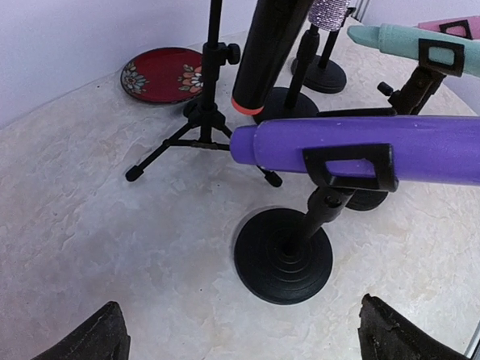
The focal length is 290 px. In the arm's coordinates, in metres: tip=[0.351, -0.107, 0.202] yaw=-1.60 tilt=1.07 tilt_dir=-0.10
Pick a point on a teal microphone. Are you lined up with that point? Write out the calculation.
Teal microphone: at (395, 39)
Spot straight below the gripper: (220, 340)
Gap right in the image ≈ 0.149 m
Gap up in the image ≈ 0.217 m
Image right, in the arm's axes = (cos(yaw), sin(yaw)) = (cos(-1.60), sin(-1.60)) = (-0.029, -1.000)
Image up, in the arm's axes = (-sin(yaw), cos(yaw)) = (1.000, -0.029)
Move = gap right × image right + gap up × image up = 0.149 × (-0.029, -1.000) + 0.217 × (1.000, -0.029) = (0.213, -0.155) m
New position = tip + move = (0.351, -0.107) + (0.213, -0.155) = (0.564, -0.262) m
Distance to move = √(0.213² + (-0.155)²) = 0.263 m
Lined up (within 0.02 m)? 0.263 ≥ 0.02, so no
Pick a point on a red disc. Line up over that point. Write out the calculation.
Red disc: at (160, 76)
Spot straight below the gripper: (220, 340)
Gap right in the image ≈ -0.109 m
Gap up in the image ≈ 0.386 m
Image right, in the arm's axes = (cos(yaw), sin(yaw)) = (cos(-1.60), sin(-1.60)) = (-0.029, -1.000)
Image up, in the arm's axes = (-sin(yaw), cos(yaw)) = (1.000, -0.029)
Move = gap right × image right + gap up × image up = -0.109 × (-0.029, -1.000) + 0.386 × (1.000, -0.029) = (0.389, 0.098) m
New position = tip + move = (0.351, -0.107) + (0.389, 0.098) = (0.740, -0.009) m
Distance to move = √(0.389² + 0.098²) = 0.401 m
Lined up already (within 0.02 m)? 0.401 ≥ 0.02, so no
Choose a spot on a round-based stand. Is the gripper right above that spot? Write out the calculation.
Round-based stand: at (281, 275)
Spot straight below the gripper: (220, 340)
Gap right in the image ≈ 0.063 m
Gap up in the image ≈ 0.067 m
Image right, in the arm's axes = (cos(yaw), sin(yaw)) = (cos(-1.60), sin(-1.60)) = (-0.029, -1.000)
Image up, in the arm's axes = (-sin(yaw), cos(yaw)) = (1.000, -0.029)
Move = gap right × image right + gap up × image up = 0.063 × (-0.029, -1.000) + 0.067 × (1.000, -0.029) = (0.065, -0.065) m
New position = tip + move = (0.351, -0.107) + (0.065, -0.065) = (0.416, -0.172) m
Distance to move = √(0.065² + (-0.065)²) = 0.092 m
Lined up (within 0.02 m)? 0.092 ≥ 0.02, so no
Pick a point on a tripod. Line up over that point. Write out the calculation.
Tripod: at (203, 115)
Spot straight below the gripper: (220, 340)
Gap right in the image ≈ -0.027 m
Gap up in the image ≈ 0.228 m
Image right, in the arm's axes = (cos(yaw), sin(yaw)) = (cos(-1.60), sin(-1.60)) = (-0.029, -1.000)
Image up, in the arm's axes = (-sin(yaw), cos(yaw)) = (1.000, -0.029)
Move = gap right × image right + gap up × image up = -0.027 × (-0.029, -1.000) + 0.228 × (1.000, -0.029) = (0.229, 0.020) m
New position = tip + move = (0.351, -0.107) + (0.229, 0.020) = (0.580, -0.087) m
Distance to move = √(0.229² + 0.020²) = 0.230 m
Lined up already (within 0.02 m)? 0.230 ≥ 0.02, so no
